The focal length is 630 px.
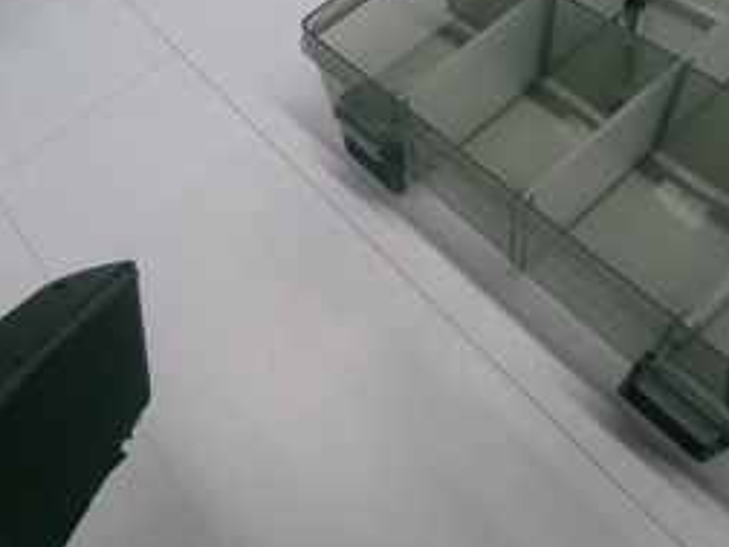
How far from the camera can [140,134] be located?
0.247m

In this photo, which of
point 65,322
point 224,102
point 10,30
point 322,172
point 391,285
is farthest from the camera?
point 10,30

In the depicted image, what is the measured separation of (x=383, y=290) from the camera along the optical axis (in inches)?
7.86

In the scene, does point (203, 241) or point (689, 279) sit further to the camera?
point (203, 241)

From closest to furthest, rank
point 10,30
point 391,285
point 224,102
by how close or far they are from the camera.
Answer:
1. point 391,285
2. point 224,102
3. point 10,30

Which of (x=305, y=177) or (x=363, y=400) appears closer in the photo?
(x=363, y=400)

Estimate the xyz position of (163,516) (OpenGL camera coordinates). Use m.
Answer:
(-0.057, -0.069, -0.180)

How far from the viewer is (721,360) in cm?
13.2

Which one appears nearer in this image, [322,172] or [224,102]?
[322,172]

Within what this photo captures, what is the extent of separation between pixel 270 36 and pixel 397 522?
19.5cm

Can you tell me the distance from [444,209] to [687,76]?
0.265ft

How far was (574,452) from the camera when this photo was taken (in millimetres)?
169

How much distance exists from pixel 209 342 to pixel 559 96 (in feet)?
0.481

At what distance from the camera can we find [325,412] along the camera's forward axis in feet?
0.609

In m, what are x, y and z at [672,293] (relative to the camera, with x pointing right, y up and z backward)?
(0.091, -0.006, -0.183)

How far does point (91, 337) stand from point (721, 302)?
0.423 feet

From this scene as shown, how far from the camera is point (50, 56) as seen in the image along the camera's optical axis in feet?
0.908

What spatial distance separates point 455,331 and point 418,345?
0.012 metres

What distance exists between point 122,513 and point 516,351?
4.84 inches

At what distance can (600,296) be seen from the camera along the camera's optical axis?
0.156m

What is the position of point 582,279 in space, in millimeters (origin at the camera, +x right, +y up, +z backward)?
(56, -1, -159)

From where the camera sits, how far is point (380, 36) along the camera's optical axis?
22.4 cm

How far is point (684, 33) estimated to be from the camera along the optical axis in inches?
8.81
